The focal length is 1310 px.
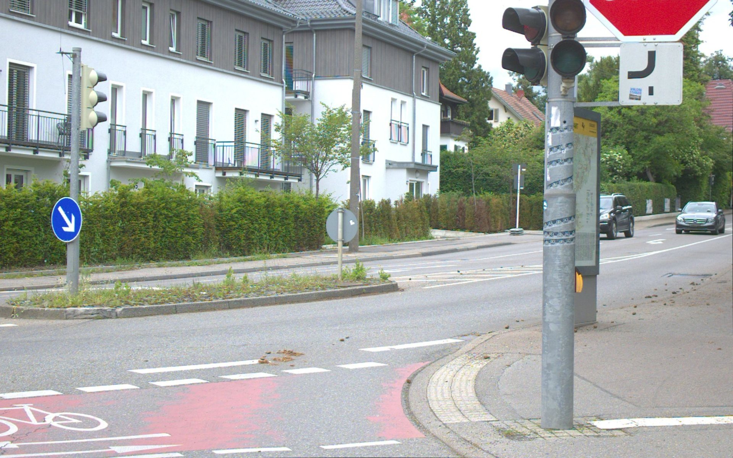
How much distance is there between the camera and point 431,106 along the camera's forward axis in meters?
67.1

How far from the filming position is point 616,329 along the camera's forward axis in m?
15.3

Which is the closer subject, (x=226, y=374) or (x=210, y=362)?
(x=226, y=374)

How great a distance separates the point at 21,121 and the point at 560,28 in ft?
103

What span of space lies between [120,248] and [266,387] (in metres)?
21.8

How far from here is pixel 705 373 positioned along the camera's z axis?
11824mm

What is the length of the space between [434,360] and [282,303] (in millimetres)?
6278

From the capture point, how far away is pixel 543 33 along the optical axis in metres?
9.08

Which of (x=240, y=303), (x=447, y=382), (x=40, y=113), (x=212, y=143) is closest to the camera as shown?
(x=447, y=382)

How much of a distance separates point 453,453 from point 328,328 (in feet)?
26.0

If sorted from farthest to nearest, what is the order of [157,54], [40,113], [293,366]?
[157,54] → [40,113] → [293,366]

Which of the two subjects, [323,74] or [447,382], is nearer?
[447,382]

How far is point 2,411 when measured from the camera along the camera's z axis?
9565mm

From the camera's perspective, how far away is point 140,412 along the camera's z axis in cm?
972

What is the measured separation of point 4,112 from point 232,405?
2907cm

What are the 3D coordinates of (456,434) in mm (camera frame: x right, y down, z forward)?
(638, 1443, 9036)

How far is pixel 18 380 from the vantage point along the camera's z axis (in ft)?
36.9

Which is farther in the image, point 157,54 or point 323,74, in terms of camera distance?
point 323,74

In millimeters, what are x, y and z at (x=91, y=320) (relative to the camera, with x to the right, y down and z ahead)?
(-3477, 1220, 16654)

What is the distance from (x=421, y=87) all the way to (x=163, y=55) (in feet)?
75.9

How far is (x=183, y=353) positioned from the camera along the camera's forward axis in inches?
520

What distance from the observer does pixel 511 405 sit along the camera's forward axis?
1014cm

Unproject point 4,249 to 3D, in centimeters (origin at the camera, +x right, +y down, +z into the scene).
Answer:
(-811, 56, 2949)
